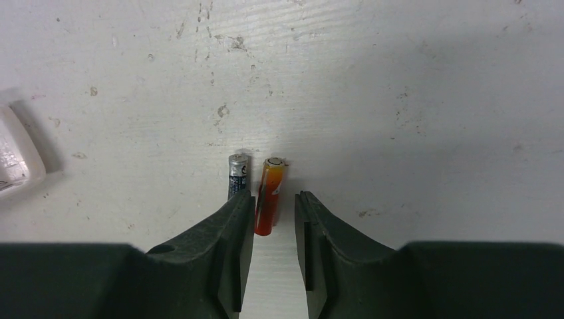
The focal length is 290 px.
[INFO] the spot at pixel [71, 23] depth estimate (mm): 150
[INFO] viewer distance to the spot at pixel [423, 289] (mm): 31
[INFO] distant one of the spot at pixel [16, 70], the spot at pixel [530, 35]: spot at pixel [16, 70]
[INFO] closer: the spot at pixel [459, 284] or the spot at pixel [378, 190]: spot at pixel [459, 284]
